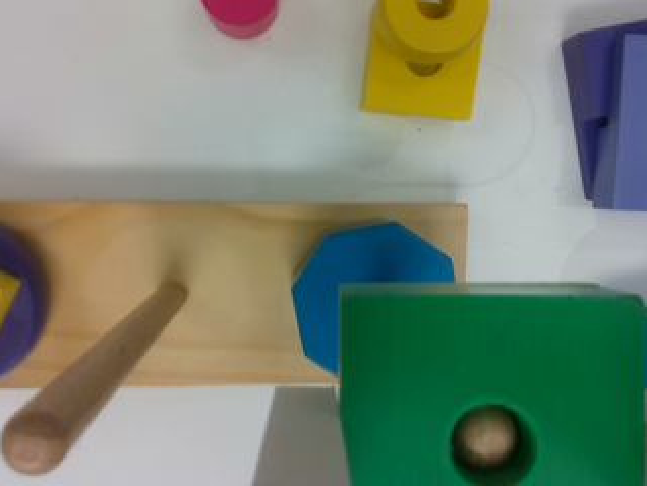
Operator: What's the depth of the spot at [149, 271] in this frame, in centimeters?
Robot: 28.9 centimeters
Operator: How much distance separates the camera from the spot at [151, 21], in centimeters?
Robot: 29.6 centimeters
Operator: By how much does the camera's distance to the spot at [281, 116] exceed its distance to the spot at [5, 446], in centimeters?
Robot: 17.5 centimeters
